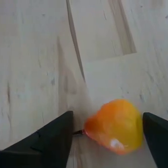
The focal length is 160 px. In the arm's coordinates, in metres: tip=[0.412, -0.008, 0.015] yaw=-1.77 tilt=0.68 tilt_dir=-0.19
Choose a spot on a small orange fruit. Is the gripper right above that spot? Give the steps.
Small orange fruit: pixel (114, 125)
Where the gripper would land: (109, 118)
Offset right in the image ≈ 0.002 m
Offset up in the image ≈ -0.008 m
Image right, in the arm's axes = (cos(yaw), sin(yaw)) = (cos(-1.77), sin(-1.77)) = (-0.198, -0.980)
Image up, in the arm's axes = (-sin(yaw), cos(yaw)) = (0.980, -0.198)
Move = offset right × image right + offset up × image up = 0.002 × (-0.198, -0.980) + (-0.008) × (0.980, -0.198) = (-0.008, 0.000) m
Target = tip + move = (0.412, -0.008) + (-0.008, 0.000) = (0.404, -0.008) m
Length of the move = √((-0.008)² + 0.000²) = 0.008 m
Lined up (within 0.02 m)? 0.008 < 0.02, so yes
